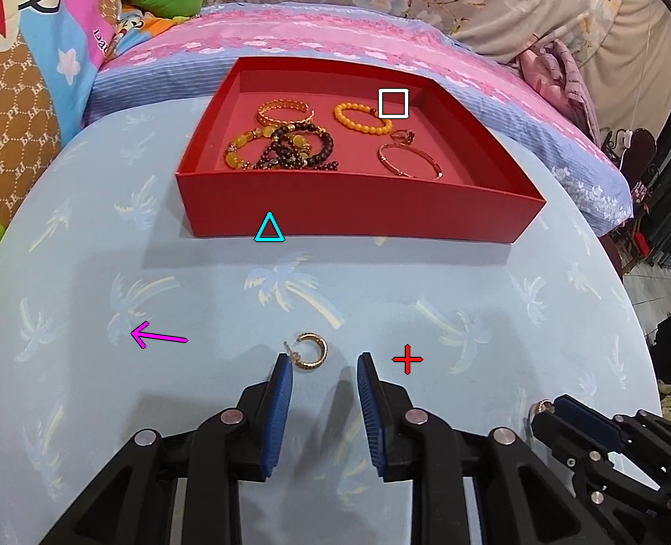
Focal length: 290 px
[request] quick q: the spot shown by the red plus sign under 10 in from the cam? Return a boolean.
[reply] true
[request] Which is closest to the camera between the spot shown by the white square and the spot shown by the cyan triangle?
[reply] spot shown by the cyan triangle
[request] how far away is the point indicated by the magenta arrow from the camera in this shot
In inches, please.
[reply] 4.9
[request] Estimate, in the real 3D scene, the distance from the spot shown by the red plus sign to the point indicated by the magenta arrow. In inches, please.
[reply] 5.7
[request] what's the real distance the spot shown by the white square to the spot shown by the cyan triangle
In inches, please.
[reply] 10.9
